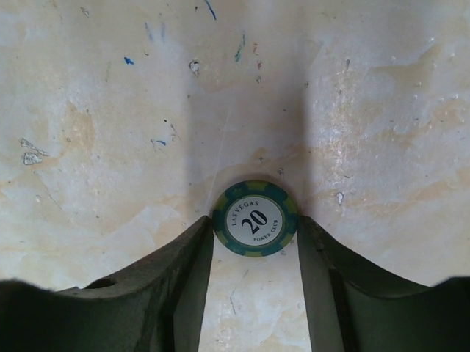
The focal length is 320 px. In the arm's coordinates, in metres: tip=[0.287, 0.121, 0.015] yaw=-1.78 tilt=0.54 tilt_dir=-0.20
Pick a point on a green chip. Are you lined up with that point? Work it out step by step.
Green chip: pixel (255, 210)
Where the gripper would land: (256, 221)
Gap right in the picture ≈ 0.000 m
Gap up in the picture ≈ 0.007 m
Picture right, in the arm's axes = (cos(yaw), sin(yaw)) = (cos(-1.78), sin(-1.78)) = (-0.208, -0.978)
Picture up, in the arm's axes = (-sin(yaw), cos(yaw)) = (0.978, -0.208)
Move = gap right * picture right + gap up * picture up = 0.000 * (-0.208, -0.978) + 0.007 * (0.978, -0.208) = (0.007, -0.001) m
New position = tip + move = (0.287, 0.121) + (0.007, -0.001) = (0.294, 0.120) m
Distance to move = sqrt(0.007^2 + (-0.001)^2) = 0.007 m
Lined up (within 0.02 m)? 0.007 < 0.02, so yes
